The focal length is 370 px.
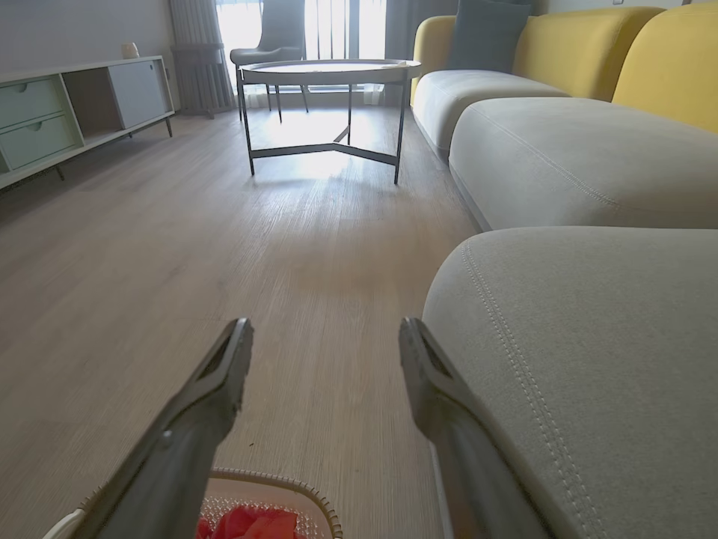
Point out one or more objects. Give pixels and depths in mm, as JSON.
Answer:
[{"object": "round metal-legged table", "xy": [327, 74], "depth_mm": 1471}]

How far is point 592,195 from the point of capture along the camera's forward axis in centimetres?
66.8

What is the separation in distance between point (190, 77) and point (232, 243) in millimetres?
2804

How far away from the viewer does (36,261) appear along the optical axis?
111.9cm

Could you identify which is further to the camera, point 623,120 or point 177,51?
point 177,51

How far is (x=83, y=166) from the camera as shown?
2027 millimetres

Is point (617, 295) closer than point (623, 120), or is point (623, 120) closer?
point (617, 295)

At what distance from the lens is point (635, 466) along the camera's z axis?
0.238 meters

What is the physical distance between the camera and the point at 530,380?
12.26 inches

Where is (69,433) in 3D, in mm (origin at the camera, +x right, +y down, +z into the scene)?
(-518, 296, 607)

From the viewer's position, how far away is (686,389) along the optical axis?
0.880ft

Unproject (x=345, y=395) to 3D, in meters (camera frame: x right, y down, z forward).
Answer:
(-0.026, 0.238, 0.697)

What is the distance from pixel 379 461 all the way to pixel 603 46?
184.8 cm

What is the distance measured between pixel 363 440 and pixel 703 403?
469mm

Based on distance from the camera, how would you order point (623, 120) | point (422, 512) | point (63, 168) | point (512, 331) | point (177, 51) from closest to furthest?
point (512, 331) < point (422, 512) < point (623, 120) < point (63, 168) < point (177, 51)

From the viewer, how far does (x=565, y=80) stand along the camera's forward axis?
1851 millimetres

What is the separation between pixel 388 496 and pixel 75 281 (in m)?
1.050

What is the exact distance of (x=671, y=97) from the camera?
4.065 feet
